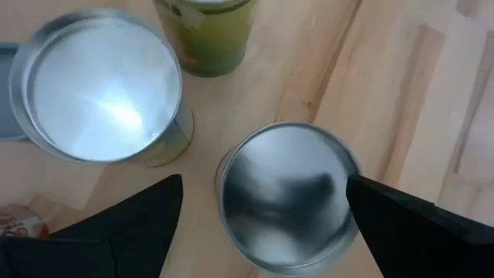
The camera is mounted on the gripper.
My fingers vs the wider silvery-topped can at x=101, y=86: how far apart, left to right (centimetres)? Use signs: + is right.
-7.2
left or right of the gripper, the green-labelled can at x=204, y=32?
left
Distance from the jaw tips to the wider silvery-topped can at x=101, y=86 along the approach axis (centimetres)?
1.1
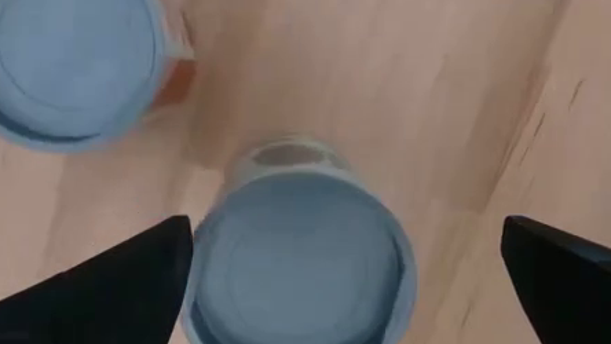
My fingers vs the blue-grey-topped can: how far apart, left to right (centimetres)? Count right as positive.
-1.6
Distance from the jaw tips to the blue-grey-topped can along the approach axis (centimetres)?
1.0
